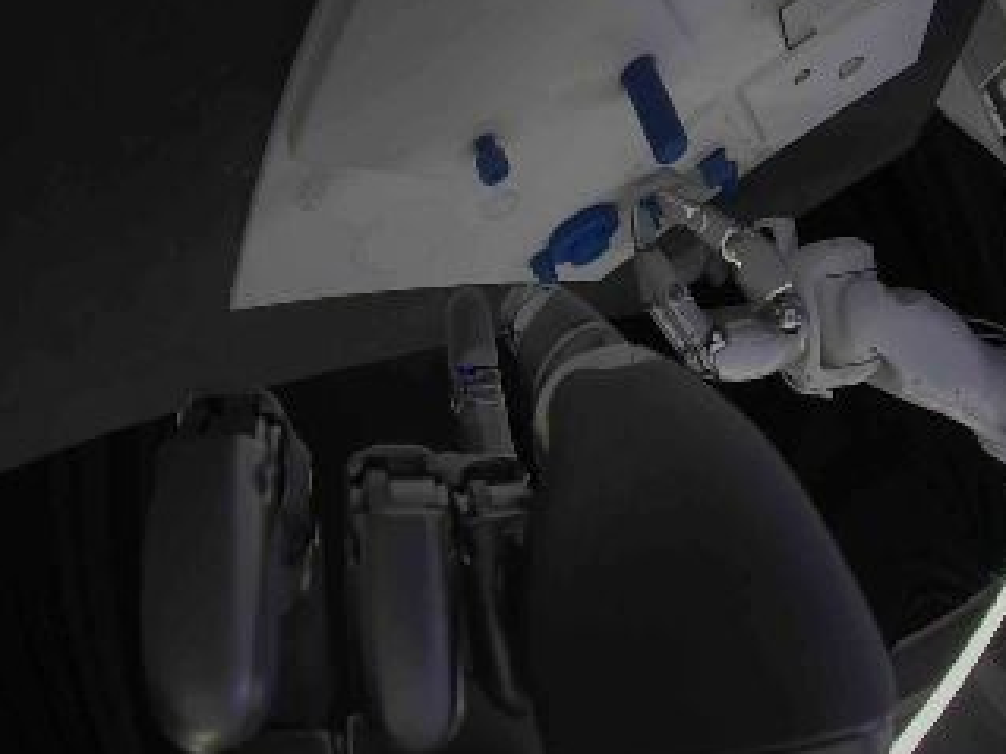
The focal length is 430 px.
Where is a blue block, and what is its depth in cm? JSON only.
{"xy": [654, 111], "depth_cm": 15.7}
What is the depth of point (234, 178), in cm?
13.0
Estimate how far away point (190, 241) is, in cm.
13.9
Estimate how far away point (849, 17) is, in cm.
17.4
